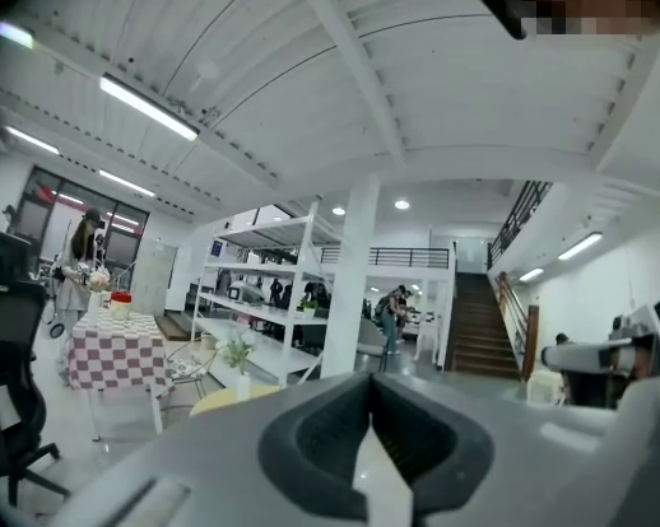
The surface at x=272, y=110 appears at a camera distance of 167 cm.
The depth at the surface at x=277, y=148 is 223 cm.
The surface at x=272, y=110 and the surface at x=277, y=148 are 57 cm apart.
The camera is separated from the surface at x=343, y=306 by 174 cm.
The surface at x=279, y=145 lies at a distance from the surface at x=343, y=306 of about 202 cm.
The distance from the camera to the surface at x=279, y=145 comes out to 218 cm.
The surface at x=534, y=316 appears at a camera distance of 193 cm.
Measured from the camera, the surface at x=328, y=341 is 170 cm away.
